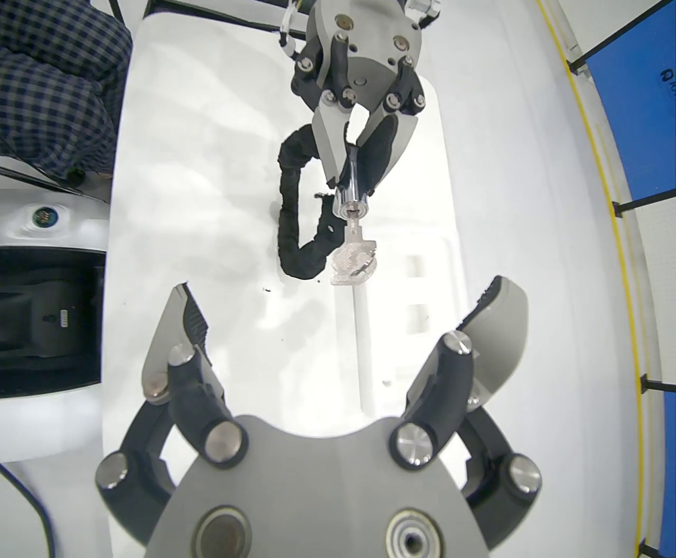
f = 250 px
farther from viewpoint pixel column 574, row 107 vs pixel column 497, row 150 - Pixel column 574, row 107.
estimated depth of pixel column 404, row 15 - 0.16m.
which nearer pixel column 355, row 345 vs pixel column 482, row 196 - Pixel column 355, row 345.
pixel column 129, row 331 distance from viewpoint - 0.32m.
